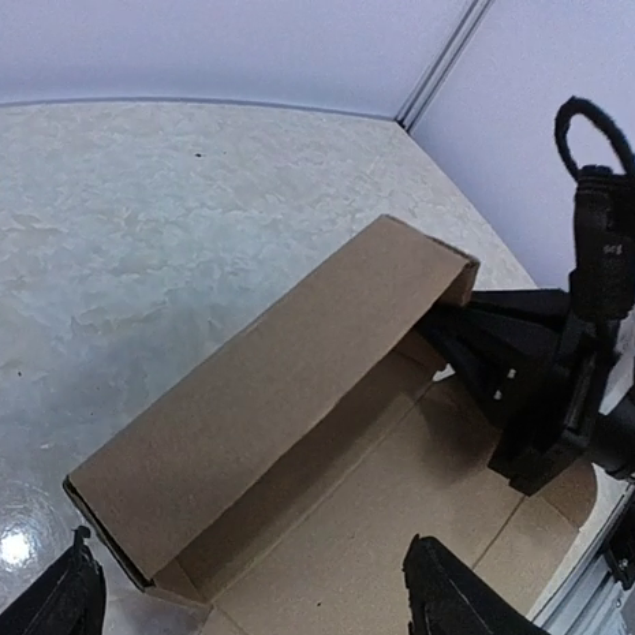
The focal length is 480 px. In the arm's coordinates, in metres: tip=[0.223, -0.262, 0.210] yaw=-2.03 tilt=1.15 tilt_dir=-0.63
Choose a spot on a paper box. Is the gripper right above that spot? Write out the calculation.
Paper box: at (273, 410)
Where the gripper would land: (133, 616)
Error right in the image ≈ 0.020 m
Error up in the image ≈ 0.059 m
Image right, in the arm's axes = (cos(yaw), sin(yaw)) = (cos(-2.03), sin(-2.03)) = (-0.443, -0.896)
Image up, in the arm's axes = (-sin(yaw), cos(yaw)) = (0.896, -0.443)
Move = error right · image right + error up · image up = 0.020 · (-0.443, -0.896) + 0.059 · (0.896, -0.443) = (0.044, -0.044) m
New position = tip + move = (0.223, -0.262) + (0.044, -0.044) = (0.267, -0.306) m
Distance to move = √(0.044² + (-0.044)²) = 0.062 m
Lined up (within 0.02 m)? 0.062 ≥ 0.02, so no
